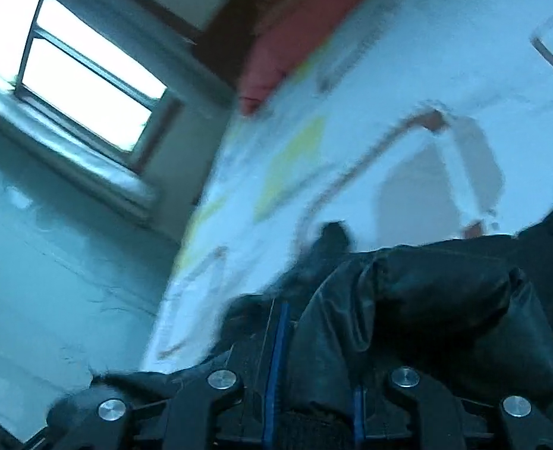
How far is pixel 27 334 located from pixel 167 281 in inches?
42.69

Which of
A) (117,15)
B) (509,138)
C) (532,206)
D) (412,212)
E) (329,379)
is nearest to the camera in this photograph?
(329,379)

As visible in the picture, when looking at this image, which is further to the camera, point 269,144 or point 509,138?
point 269,144

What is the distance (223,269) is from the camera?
2.038ft

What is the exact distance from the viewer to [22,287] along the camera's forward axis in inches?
70.72

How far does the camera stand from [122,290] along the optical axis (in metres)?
2.24

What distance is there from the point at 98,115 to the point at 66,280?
1102 millimetres

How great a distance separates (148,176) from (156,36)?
1011mm

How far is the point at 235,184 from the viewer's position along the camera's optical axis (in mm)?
894

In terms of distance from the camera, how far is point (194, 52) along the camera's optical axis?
1.65m

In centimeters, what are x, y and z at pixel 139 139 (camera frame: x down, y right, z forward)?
(-53.1, -87.7, 218.3)

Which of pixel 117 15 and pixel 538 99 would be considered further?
pixel 117 15

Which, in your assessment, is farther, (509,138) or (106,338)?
(106,338)

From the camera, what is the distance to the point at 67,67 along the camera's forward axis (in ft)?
6.47

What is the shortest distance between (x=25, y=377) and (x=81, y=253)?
2.997 feet

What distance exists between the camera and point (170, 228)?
2.65m

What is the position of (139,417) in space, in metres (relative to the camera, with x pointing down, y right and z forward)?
(0.045, -0.033, 0.074)

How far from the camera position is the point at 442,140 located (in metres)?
0.30

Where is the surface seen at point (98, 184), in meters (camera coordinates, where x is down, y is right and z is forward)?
(-0.267, -1.215, 2.287)

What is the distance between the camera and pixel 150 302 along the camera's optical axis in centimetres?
233.3

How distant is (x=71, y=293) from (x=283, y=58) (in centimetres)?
184.3

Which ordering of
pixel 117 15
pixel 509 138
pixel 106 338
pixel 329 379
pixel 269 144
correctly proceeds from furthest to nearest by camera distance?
pixel 106 338 → pixel 117 15 → pixel 269 144 → pixel 509 138 → pixel 329 379
